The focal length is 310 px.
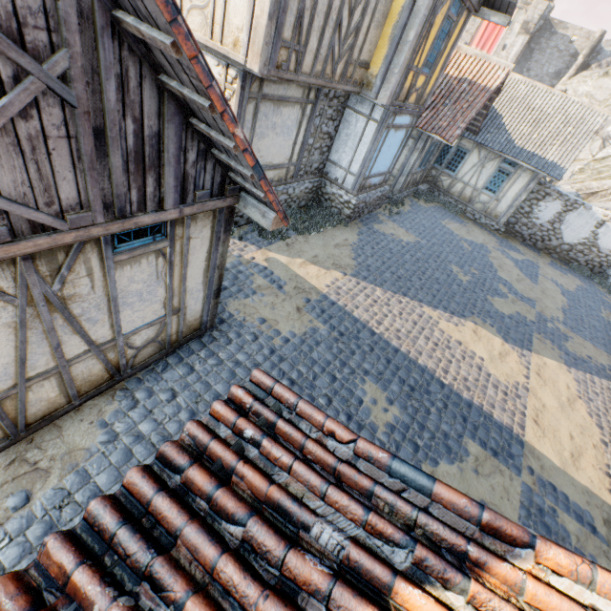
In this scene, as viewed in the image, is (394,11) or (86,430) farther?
(394,11)

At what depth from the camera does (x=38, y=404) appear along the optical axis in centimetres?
395

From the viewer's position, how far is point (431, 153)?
15773 mm

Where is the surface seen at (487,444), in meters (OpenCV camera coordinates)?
(3.82, 2.92, 6.42)

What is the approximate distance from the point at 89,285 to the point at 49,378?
55.5 inches

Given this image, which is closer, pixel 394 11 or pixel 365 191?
pixel 394 11

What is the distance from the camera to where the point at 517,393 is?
25.9 ft

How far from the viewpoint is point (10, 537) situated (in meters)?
3.41

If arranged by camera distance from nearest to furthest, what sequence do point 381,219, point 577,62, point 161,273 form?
point 161,273 → point 381,219 → point 577,62

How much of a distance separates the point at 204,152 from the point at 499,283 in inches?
509

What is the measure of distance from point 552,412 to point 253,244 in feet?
29.8

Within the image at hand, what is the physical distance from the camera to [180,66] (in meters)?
2.13

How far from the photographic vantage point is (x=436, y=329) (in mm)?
8781

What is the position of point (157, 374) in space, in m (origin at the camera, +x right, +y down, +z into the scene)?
(-2.56, 1.19, 5.26)

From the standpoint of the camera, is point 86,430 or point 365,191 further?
point 365,191

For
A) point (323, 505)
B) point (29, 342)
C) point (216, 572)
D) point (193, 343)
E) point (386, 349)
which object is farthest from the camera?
point (386, 349)

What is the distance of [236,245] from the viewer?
865cm

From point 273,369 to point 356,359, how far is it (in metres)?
2.02

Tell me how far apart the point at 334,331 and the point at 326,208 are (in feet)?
20.5

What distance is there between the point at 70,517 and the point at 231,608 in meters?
3.79

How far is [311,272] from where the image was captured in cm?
887

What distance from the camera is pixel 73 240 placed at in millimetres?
2711

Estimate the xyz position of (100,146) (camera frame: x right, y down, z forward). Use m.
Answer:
(-1.66, -1.29, 2.48)
